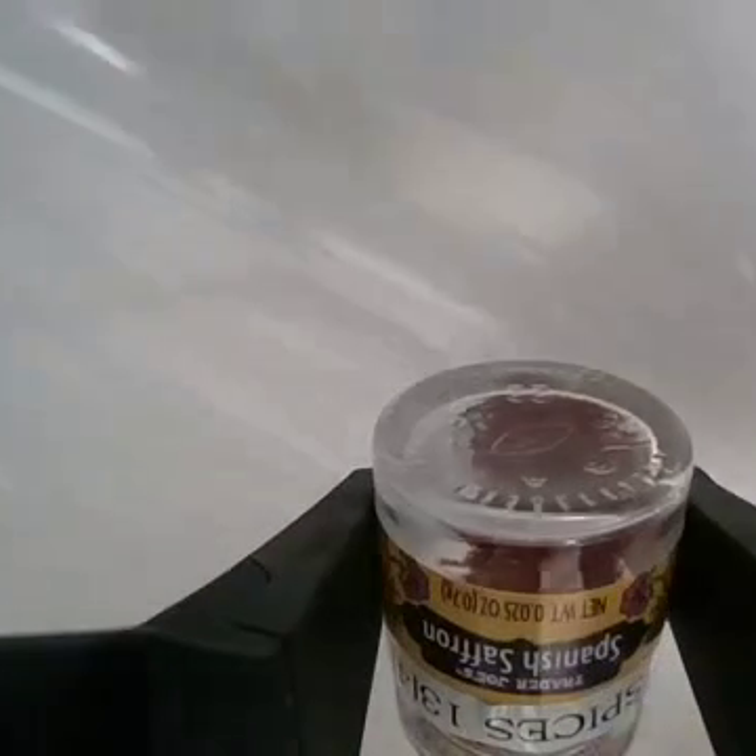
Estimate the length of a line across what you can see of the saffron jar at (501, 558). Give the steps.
Actual size: about 3.5 cm
Edges: (383, 558), (673, 558)
Apparent size = 673 - 383 = 290 px
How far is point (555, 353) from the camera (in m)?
0.188
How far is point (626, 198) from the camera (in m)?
0.174
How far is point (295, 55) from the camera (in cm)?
18.7
